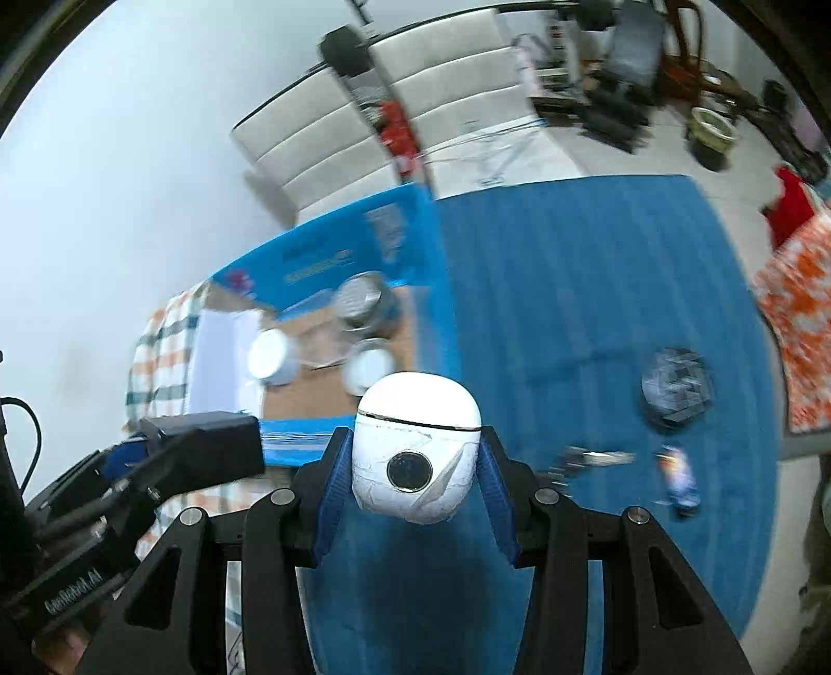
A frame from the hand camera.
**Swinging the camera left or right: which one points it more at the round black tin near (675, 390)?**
right

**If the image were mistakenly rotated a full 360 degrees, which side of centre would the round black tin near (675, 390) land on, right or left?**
right

